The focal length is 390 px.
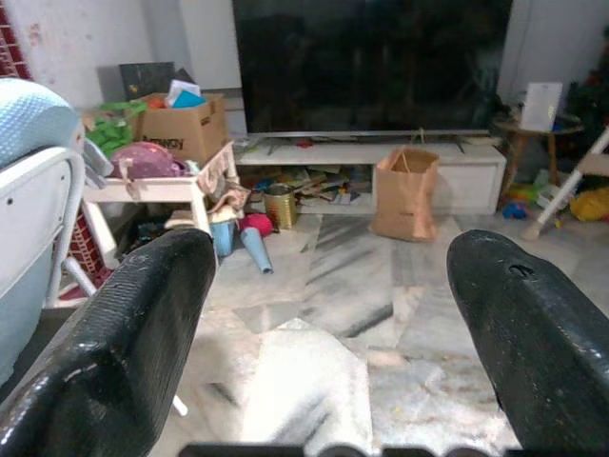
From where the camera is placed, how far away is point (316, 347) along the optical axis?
115.9 cm

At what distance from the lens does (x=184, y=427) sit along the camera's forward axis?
963mm

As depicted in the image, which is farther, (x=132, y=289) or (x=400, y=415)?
(x=400, y=415)

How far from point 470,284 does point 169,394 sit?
67 millimetres

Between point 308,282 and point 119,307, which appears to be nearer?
point 119,307

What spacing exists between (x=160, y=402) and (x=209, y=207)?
150.7 centimetres

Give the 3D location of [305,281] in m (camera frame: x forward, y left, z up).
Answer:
(1.442, 0.001, -0.201)

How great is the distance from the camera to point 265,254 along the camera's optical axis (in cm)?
155.2

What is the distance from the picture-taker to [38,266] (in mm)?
621

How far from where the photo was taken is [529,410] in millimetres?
67

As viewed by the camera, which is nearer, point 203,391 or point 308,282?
point 203,391

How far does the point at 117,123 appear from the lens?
1409mm

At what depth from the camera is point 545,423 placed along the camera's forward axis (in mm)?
63

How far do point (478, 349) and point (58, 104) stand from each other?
0.672 meters

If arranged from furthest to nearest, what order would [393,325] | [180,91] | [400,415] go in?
[180,91]
[393,325]
[400,415]

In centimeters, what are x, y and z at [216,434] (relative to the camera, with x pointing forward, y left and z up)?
(94.0, 21.8, -50.4)

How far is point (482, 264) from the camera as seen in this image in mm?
81

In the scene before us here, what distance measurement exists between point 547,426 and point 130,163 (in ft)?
4.584

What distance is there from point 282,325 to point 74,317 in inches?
48.35

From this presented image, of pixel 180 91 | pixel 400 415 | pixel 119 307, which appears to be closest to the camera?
pixel 119 307

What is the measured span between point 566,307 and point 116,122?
62.34 inches

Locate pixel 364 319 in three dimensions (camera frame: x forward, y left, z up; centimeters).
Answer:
(125.4, -18.9, -29.8)

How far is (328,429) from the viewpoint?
93.4 cm
